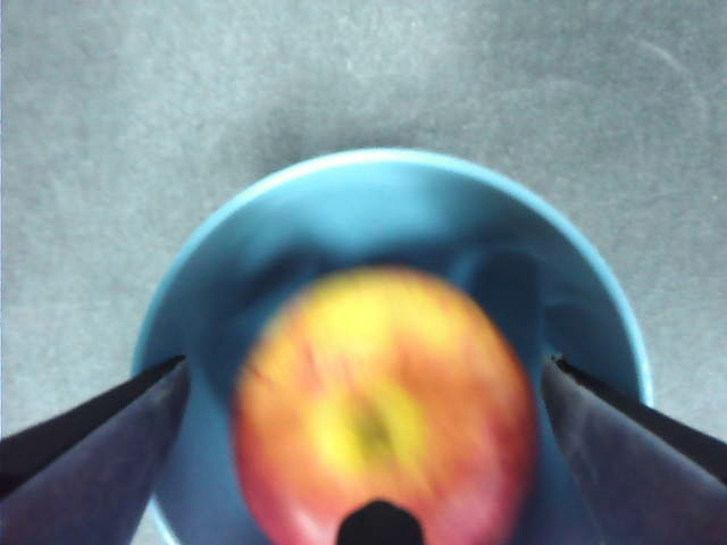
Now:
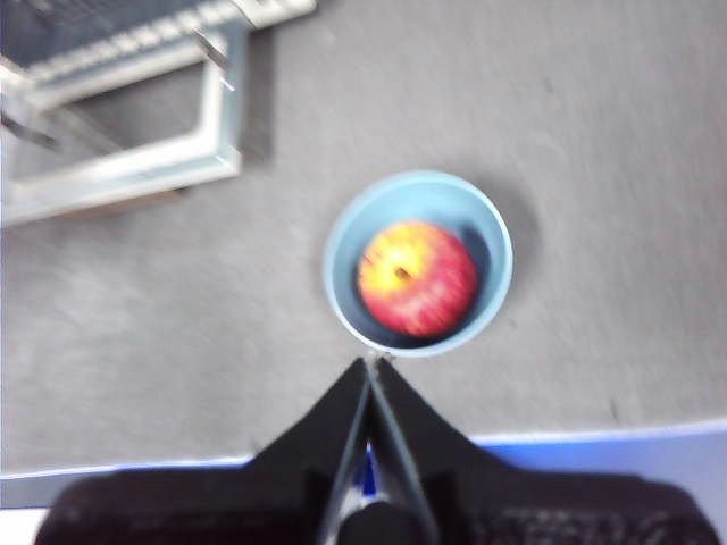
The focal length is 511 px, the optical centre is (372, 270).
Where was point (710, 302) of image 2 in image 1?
out of view
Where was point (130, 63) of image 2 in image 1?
out of view
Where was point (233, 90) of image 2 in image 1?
out of view
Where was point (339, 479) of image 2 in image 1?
on the gripper
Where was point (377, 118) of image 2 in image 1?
out of view
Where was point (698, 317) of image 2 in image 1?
out of view
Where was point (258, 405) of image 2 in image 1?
out of view
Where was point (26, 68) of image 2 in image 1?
out of view
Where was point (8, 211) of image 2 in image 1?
out of view
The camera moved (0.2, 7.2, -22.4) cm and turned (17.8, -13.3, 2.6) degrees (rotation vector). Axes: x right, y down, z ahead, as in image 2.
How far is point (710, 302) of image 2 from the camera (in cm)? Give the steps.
Match in image 1: out of view, so can't triangulate
Depth ≈ 31.5 cm
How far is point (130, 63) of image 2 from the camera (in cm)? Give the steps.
Match in image 1: out of view, so can't triangulate
Depth ≈ 51.4 cm
